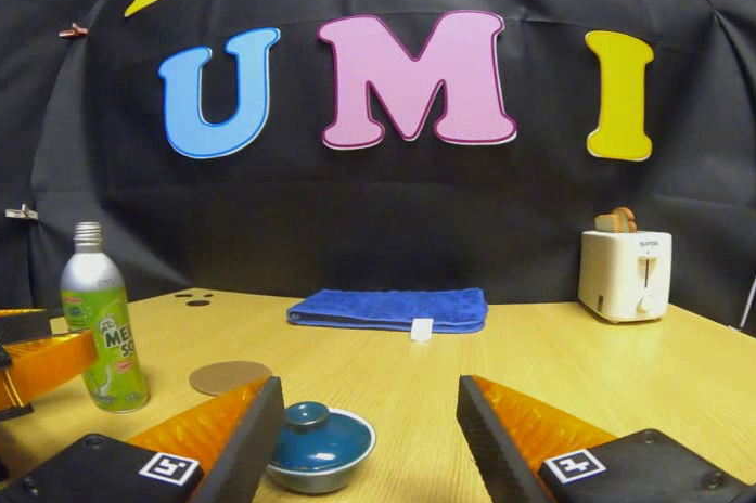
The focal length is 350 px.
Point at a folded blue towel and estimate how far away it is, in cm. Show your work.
Location: (389, 309)
Edge pixels: (287, 311), (487, 311)
Apparent size = 487 − 287 = 200 px
Physical size ≈ 35.1 cm
Distance from the camera = focal length × physical size ÷ apparent size = 350 × 35.1 ÷ 200 = 61.4 cm
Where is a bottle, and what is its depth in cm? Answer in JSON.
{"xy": [105, 335], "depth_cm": 21.1}
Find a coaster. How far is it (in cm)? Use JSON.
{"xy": [229, 376], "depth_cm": 34.4}
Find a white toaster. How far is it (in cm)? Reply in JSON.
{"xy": [626, 272], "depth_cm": 43.5}
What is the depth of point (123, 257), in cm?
78.2
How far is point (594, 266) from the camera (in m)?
0.547
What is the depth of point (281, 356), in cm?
43.0
